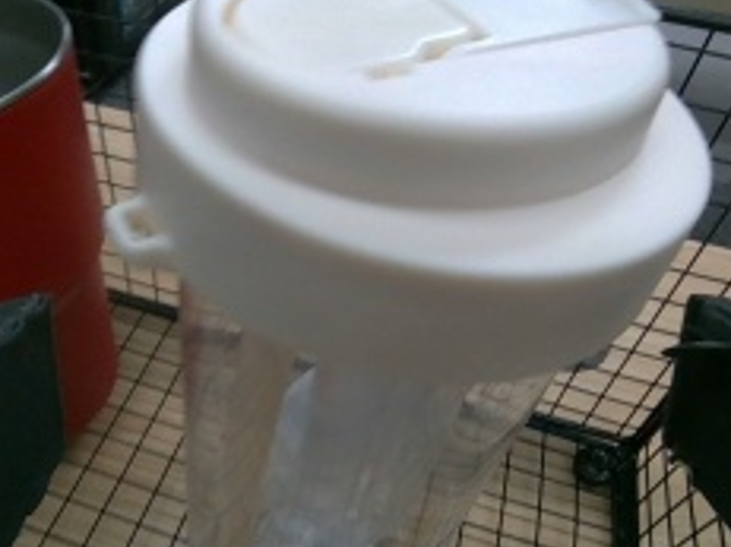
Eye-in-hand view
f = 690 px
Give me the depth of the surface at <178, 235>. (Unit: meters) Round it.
approx. 0.09 meters

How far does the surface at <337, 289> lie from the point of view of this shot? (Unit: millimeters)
approx. 81 millimeters

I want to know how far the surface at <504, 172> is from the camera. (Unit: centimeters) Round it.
approx. 8 centimeters

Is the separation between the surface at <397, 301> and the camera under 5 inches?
yes

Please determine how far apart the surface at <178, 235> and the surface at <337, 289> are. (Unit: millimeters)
approx. 25 millimeters

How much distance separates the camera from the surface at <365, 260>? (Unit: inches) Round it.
approx. 3 inches

